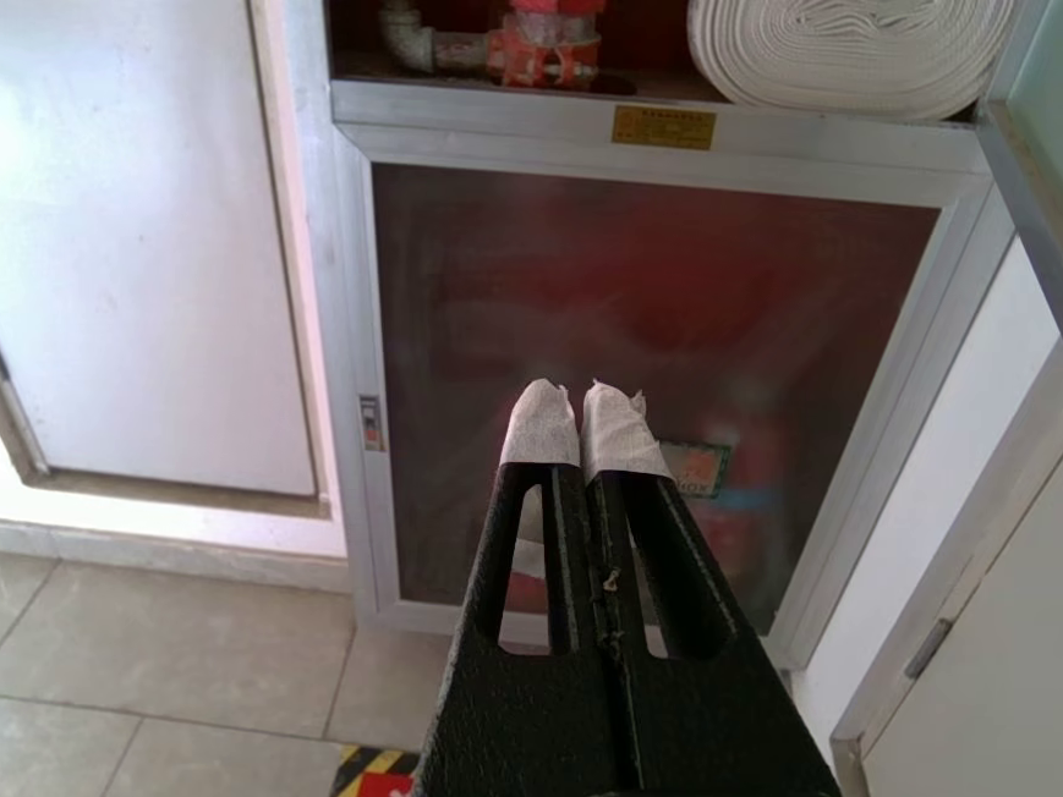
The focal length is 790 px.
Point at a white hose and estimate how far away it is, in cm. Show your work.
Position in the image: (839, 56)
Edges: (695, 59), (995, 59)
Size in pixels = 995 − 695 = 300 px
Physical size ≈ 25.5 cm
Distance = focal length × physical size / size in pixels = 790 × 25.5 / 300 = 67.2 cm
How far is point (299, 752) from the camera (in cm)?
123.3
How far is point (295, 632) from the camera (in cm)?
141.1
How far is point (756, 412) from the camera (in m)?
0.914
